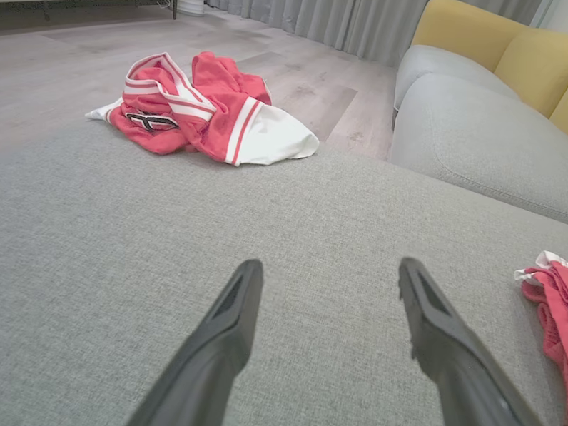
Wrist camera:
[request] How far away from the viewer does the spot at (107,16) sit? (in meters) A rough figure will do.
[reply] 2.45 m.
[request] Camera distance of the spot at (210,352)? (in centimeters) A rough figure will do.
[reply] 7 cm.
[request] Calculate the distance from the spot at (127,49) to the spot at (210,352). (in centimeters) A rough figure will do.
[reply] 220 cm.
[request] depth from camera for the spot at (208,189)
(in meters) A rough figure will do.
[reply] 0.32 m.
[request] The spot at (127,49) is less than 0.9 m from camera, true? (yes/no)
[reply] No.
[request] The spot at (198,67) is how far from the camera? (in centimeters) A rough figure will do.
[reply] 44 cm.
